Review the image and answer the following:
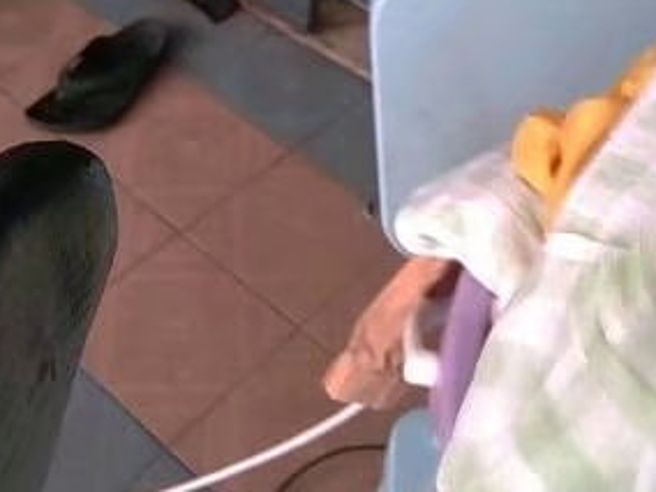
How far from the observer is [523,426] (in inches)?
9.27

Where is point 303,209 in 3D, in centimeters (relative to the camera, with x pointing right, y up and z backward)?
(-2.8, 4.5, -110.0)

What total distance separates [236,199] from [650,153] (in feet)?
2.821

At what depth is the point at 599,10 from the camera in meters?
0.391

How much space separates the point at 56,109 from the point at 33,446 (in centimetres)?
110.7

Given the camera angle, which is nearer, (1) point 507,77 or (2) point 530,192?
(2) point 530,192

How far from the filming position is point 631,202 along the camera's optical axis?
25.6 centimetres

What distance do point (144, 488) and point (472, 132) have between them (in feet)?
1.990

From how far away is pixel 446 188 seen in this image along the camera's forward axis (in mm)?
347

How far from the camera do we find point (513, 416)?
0.784 ft

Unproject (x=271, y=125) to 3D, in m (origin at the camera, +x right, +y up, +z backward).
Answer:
(-0.071, 0.153, -1.170)

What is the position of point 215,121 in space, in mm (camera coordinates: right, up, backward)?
(-141, 158, -1170)

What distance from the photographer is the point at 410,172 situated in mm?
452

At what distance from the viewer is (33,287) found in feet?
0.266

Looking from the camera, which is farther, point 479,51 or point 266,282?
point 266,282

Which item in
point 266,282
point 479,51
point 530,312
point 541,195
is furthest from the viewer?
point 266,282

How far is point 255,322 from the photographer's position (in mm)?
1012

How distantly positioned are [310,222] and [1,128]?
1.343 ft

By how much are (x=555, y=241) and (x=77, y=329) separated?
0.186 m

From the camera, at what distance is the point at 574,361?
9.26 inches

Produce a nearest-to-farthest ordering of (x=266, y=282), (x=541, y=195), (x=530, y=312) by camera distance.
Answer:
(x=530, y=312), (x=541, y=195), (x=266, y=282)

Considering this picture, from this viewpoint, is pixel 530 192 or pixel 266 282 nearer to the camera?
pixel 530 192

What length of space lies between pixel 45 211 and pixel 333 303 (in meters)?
0.952
